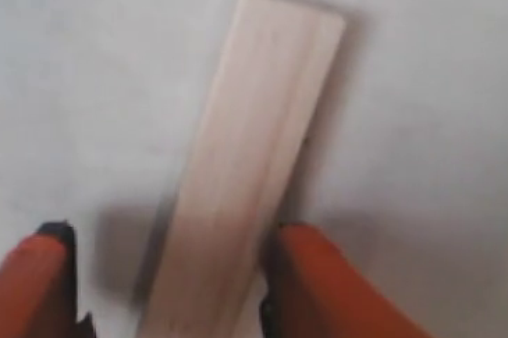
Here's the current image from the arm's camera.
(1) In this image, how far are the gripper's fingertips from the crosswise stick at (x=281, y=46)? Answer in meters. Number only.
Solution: 0.043
